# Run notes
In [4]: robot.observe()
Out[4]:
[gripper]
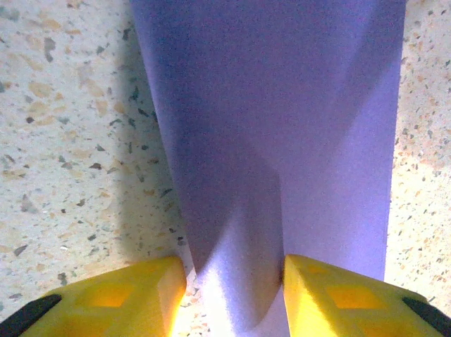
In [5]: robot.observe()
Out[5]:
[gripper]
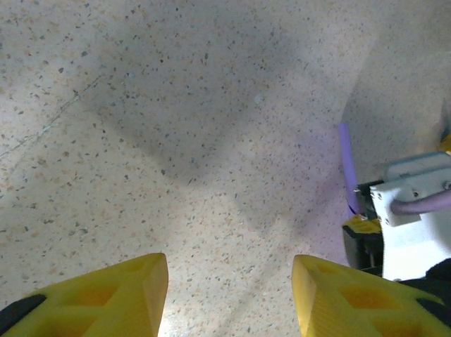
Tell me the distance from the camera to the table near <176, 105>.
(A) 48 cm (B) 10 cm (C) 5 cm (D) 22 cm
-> D
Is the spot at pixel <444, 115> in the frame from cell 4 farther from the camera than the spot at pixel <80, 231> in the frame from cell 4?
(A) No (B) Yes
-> B
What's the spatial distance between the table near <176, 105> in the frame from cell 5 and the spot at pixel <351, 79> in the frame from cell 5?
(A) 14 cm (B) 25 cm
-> B
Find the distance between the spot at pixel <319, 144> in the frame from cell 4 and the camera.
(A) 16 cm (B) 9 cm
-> B
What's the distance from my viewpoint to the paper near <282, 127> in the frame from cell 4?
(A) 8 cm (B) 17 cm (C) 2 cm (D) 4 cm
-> A
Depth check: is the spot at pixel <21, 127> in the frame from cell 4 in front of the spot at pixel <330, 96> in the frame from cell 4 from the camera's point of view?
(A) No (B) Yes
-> B
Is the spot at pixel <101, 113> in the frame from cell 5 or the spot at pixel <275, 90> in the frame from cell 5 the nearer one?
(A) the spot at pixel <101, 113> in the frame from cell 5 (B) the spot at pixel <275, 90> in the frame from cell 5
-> A
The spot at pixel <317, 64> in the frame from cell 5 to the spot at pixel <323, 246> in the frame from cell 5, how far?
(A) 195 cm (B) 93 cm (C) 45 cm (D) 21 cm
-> D
